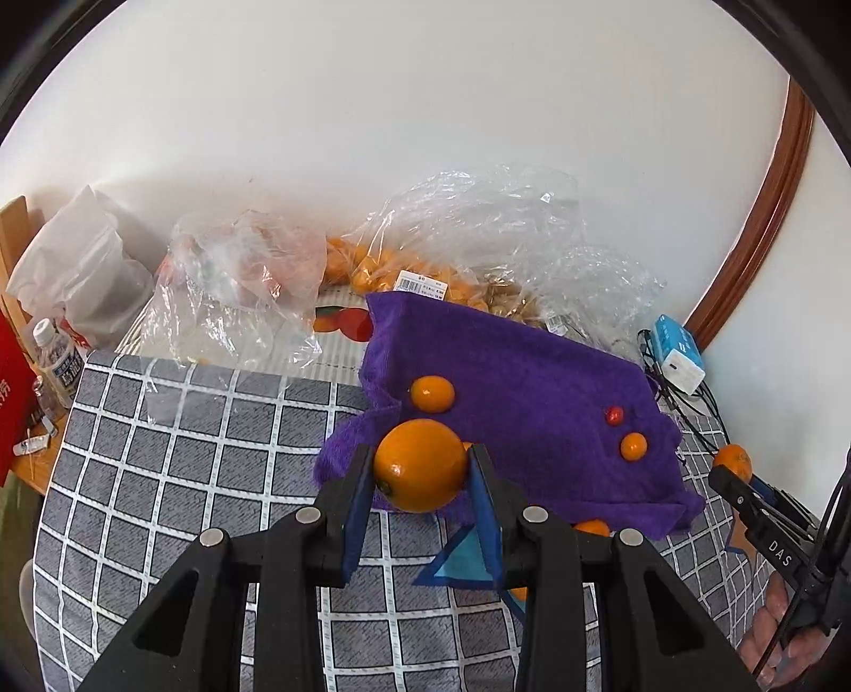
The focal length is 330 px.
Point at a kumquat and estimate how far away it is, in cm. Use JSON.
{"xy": [432, 394], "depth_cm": 26.1}
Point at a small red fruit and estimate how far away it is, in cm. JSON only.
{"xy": [615, 415], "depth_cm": 31.5}
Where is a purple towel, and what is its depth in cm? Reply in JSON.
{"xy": [522, 372], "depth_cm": 34.4}
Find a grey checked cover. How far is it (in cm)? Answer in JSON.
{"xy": [186, 453], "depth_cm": 19.3}
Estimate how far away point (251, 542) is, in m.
0.067
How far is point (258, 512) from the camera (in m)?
0.186
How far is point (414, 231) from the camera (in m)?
0.362
